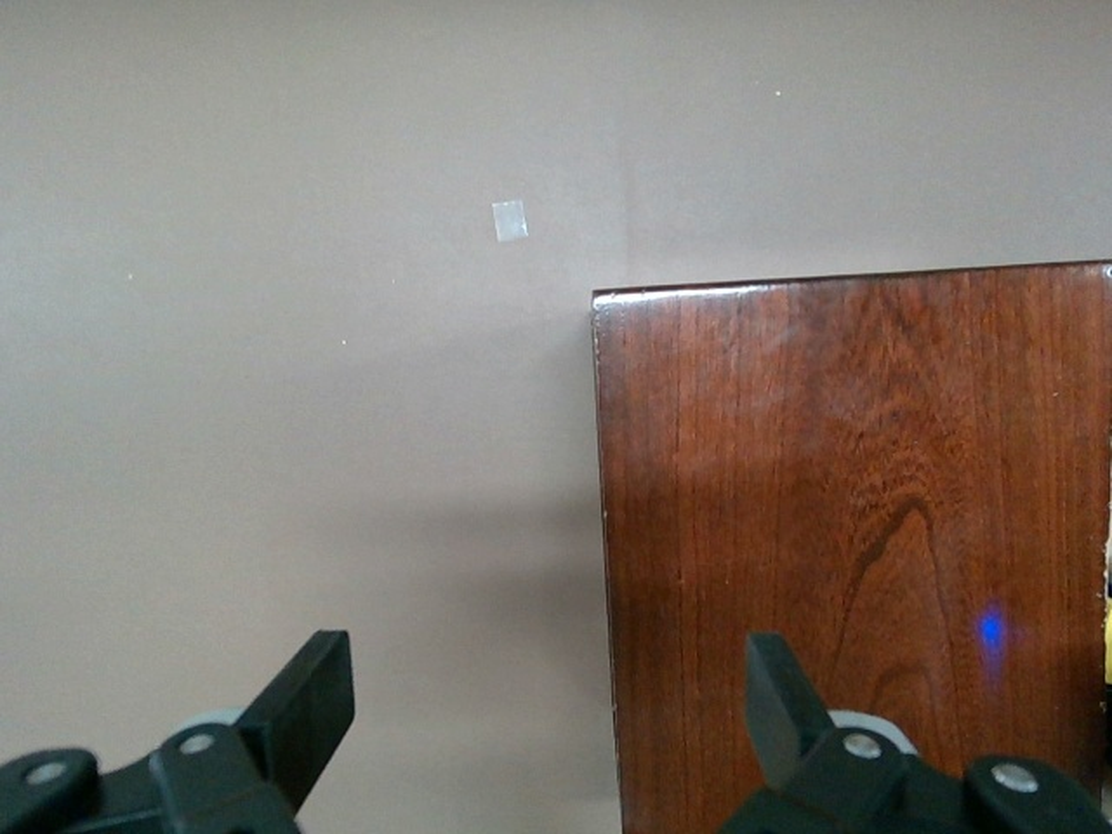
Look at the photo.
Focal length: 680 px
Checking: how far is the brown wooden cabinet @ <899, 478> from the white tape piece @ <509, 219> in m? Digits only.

0.346

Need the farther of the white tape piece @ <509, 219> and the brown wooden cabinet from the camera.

white tape piece

